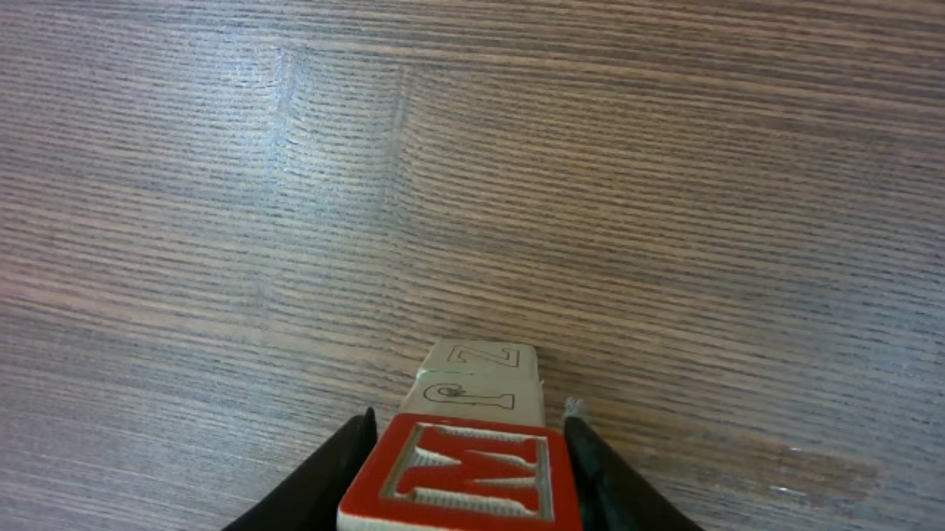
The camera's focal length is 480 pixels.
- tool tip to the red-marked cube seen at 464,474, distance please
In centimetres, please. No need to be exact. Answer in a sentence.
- The red-marked cube seen at 464,474 sits 3 cm from the gripper's fingertips.
